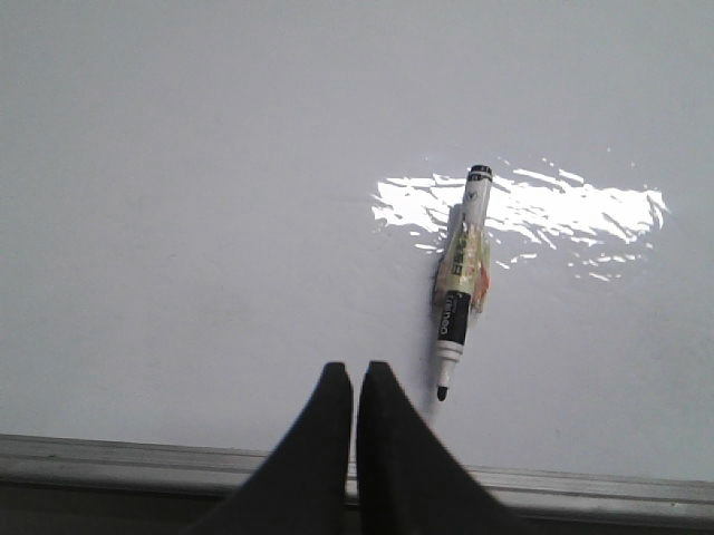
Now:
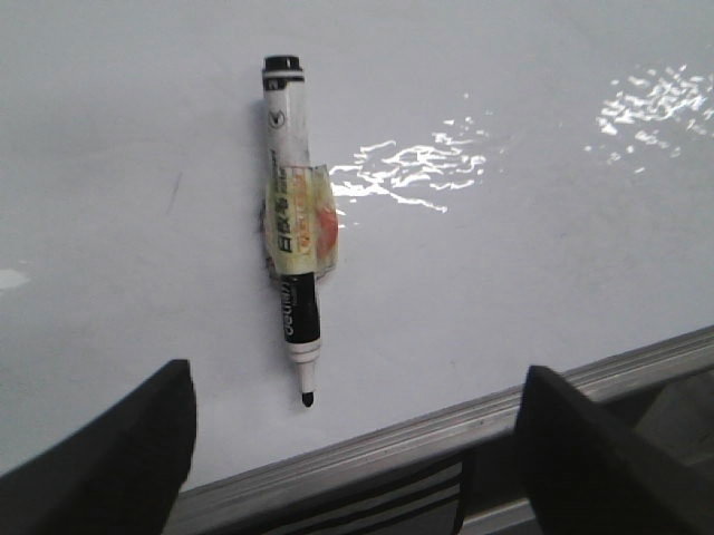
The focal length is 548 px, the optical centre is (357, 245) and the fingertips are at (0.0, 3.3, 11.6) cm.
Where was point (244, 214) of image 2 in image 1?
[426, 264]
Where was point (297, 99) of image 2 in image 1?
[486, 189]
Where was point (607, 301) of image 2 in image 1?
[695, 426]
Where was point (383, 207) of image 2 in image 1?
[522, 290]
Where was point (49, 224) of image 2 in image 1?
[306, 234]
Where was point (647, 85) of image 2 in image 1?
out of view
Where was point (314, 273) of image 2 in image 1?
[471, 297]
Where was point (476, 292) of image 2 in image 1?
[585, 377]
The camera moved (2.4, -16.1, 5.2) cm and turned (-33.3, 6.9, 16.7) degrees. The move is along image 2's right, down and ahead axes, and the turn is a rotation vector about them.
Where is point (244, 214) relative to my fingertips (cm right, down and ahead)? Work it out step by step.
Same point in image 1: (426, 264)
Lens distortion: small
With the camera's turn undone = (426, 264) rotated by (33.3, -6.9, -16.7) degrees = (315, -98)
Shift in y = -98 - 214 = -312 px
Pixels from centre = -98 - 245 = -343 px
Depth = (focal length * move down - pixels from centre * move ahead) / shift = (548 * (-16.1) - (-343) * 5.2) / (-312) = (-8822.8 - (-1783.6)) / (-312) = -7039.2 / (-312) = 22.6 cm
Right of the camera = (x - centre x) * depth / focal length = (244 - 357) * 22.6 / 548 = -4.7 cm
Down from the camera = (y - centre y) * depth / focal length = (214 - 245) * 22.6 / 548 = -1.3 cm
From the fingertips = (right, down, depth) - fingertips = (-4.7, -1.3, 22.6) - (0.0, 3.3, 11.6) = (-4.7, -4.6, 11.0) cm
Would closing now pinch that exact spot? no
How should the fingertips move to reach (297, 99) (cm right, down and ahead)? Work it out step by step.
Same point in image 1: (486, 189)
Lens distortion: small
With the camera's turn undone = (486, 189) rotated by (33.3, -6.9, -16.7) degrees = (361, -230)
Shift in y = -230 - 99 = -329 px
Pixels from centre = -230 - 245 = -475 px
Depth = (focal length * move down - pixels from centre * move ahead) / shift = (548 * (-16.1) - (-475) * 5.2) / (-329) = (-8822.8 - (-2470)) / (-329) = -6352.8 / (-329) = 19.3 cm
Right of the camera = (x - centre x) * depth / focal length = (297 - 357) * 19.3 / 548 = -2.1 cm
Down from the camera = (y - centre y) * depth / focal length = (99 - 245) * 19.3 / 548 = -5.1 cm
From the fingertips = (right, down, depth) - fingertips = (-2.1, -5.1, 19.3) - (0.0, 3.3, 11.6) = (-2.1, -8.4, 7.7) cm
Would closing now pinch that exact spot? no
